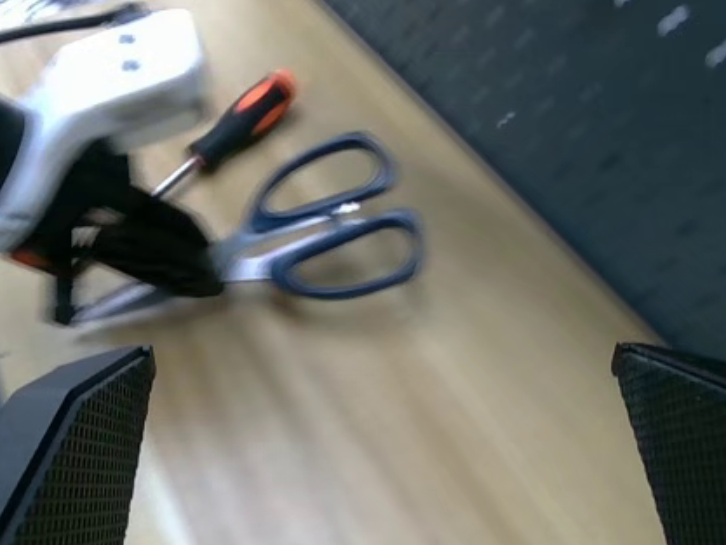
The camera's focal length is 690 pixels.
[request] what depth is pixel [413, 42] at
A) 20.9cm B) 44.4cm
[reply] B)
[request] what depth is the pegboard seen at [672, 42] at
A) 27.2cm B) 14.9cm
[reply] A)
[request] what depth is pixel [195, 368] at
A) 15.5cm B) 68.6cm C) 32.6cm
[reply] C)
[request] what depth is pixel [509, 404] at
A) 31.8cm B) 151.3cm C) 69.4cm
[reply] A)
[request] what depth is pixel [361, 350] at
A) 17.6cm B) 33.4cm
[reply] B)
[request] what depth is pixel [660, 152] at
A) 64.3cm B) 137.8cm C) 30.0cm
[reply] C)
